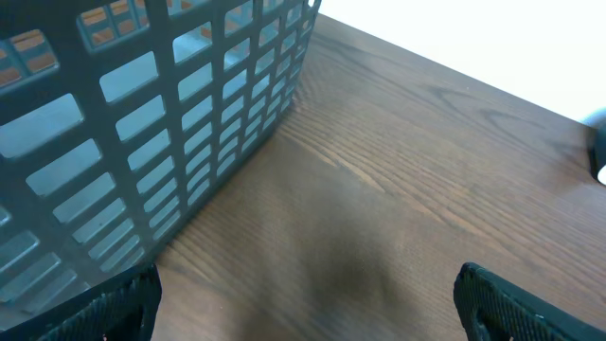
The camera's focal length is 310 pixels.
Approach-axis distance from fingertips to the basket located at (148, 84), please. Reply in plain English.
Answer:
The forward distance from the fingertips along the tool axis to the basket located at (148, 84) is 6.4 cm.
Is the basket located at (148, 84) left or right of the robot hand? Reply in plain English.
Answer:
To grasp the basket located at (148, 84), the jaws have to slide left.
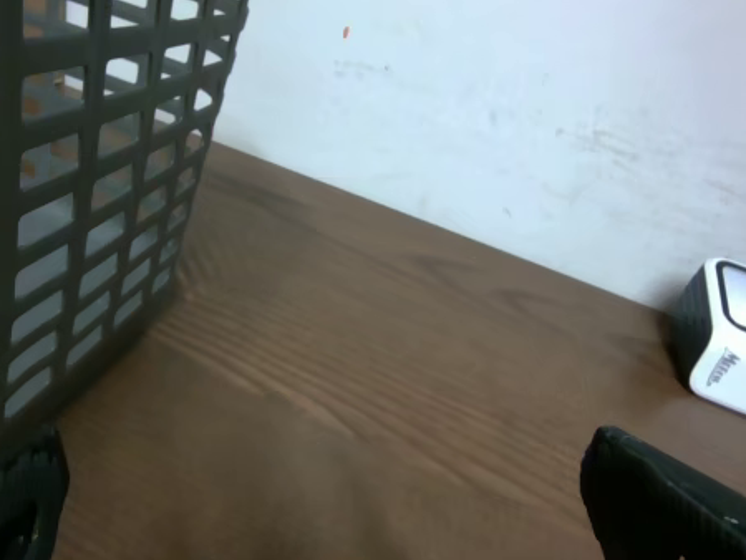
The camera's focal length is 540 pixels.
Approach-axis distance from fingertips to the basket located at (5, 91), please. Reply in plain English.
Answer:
The forward distance from the fingertips along the tool axis to the basket located at (5, 91) is 7.7 cm.
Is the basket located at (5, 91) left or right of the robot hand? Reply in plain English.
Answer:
To grasp the basket located at (5, 91), the jaws have to slide left.
